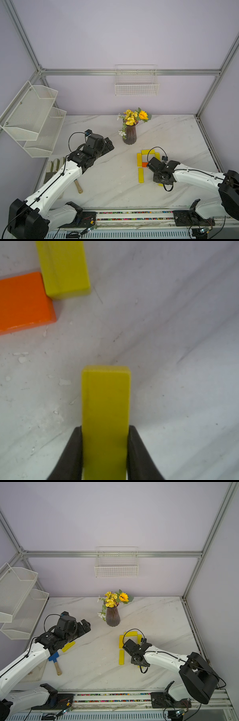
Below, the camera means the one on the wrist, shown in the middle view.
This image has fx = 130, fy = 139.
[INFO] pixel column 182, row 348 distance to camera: 11.6 cm.
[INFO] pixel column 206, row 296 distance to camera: 11.3 cm.
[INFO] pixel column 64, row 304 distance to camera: 9.5 cm.
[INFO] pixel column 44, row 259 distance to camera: 7.8 cm.
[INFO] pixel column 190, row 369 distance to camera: 12.0 cm.
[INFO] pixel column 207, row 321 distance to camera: 11.6 cm.
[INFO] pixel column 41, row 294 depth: 7.9 cm.
